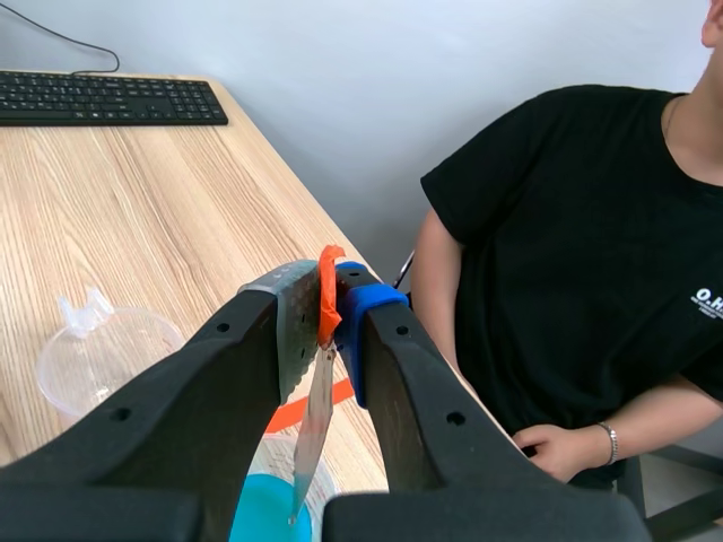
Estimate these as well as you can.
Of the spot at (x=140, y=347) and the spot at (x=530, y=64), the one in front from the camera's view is the spot at (x=140, y=347).
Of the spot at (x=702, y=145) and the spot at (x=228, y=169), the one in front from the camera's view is the spot at (x=702, y=145).
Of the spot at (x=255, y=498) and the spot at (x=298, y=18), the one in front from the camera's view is the spot at (x=255, y=498).
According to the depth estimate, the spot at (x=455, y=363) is 69.9 cm from the camera.
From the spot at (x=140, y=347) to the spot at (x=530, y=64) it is 74.9 cm.
